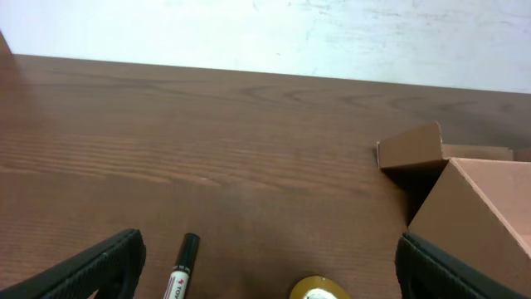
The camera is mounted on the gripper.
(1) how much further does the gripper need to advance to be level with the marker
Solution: Roughly 91 millimeters.
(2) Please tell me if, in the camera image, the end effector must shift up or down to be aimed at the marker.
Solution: Head down to aim at the marker.
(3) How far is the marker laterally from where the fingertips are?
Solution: Just about 72 millimeters left.
